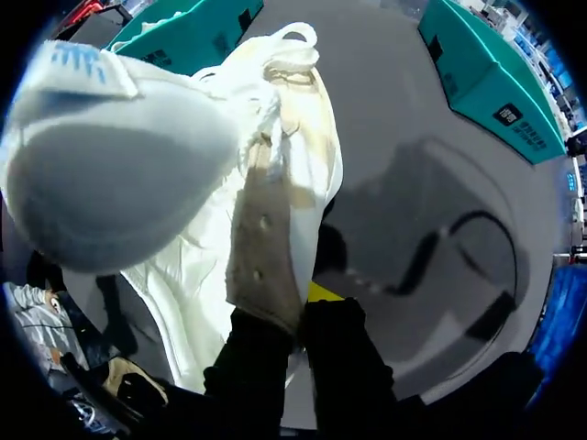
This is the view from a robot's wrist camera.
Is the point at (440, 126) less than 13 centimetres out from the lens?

No

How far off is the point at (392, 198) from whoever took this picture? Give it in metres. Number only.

0.215

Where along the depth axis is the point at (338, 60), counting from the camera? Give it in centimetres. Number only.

24.0

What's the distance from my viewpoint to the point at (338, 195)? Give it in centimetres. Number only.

22.0

